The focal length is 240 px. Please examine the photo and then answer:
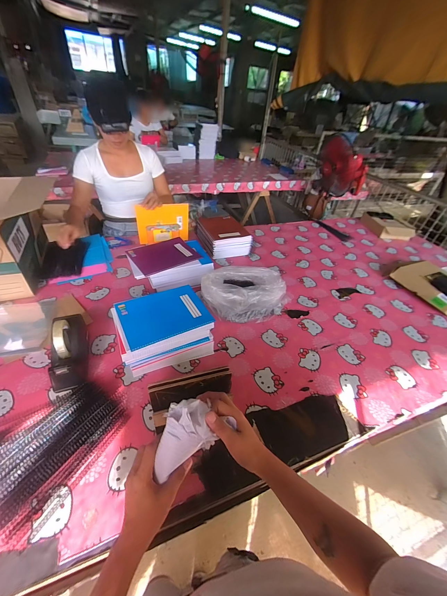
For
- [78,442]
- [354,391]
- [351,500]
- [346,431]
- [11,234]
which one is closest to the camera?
[78,442]

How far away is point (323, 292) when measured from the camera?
1120 millimetres

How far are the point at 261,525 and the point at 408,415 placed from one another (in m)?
0.959

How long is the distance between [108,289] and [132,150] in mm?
750

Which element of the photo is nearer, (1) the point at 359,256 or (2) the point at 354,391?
(2) the point at 354,391

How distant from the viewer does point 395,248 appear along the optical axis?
1.599m

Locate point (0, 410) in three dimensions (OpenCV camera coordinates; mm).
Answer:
(-561, 285, 615)

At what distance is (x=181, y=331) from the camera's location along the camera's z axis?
72.5cm

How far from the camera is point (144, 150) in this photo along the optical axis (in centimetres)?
126.6

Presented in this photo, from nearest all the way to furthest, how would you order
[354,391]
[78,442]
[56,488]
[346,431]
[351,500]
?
[56,488], [78,442], [346,431], [354,391], [351,500]

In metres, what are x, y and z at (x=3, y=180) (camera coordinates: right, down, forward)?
(-0.985, -0.527, 1.094)

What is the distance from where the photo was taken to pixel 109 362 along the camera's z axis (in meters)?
0.744

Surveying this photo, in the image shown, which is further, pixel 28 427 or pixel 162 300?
pixel 162 300

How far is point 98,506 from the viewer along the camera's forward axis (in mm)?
491

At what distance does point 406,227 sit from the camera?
180.9 cm

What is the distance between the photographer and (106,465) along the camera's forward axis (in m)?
0.545

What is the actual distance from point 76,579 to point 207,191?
2471mm

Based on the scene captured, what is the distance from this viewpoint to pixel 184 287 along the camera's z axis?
2.833 feet

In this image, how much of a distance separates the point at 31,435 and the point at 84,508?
19.8cm

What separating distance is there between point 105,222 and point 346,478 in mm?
2015

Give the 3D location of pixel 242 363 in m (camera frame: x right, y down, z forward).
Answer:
(0.061, 0.212, 0.785)

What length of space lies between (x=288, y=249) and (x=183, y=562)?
1.594 m

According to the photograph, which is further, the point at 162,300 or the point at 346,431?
the point at 162,300
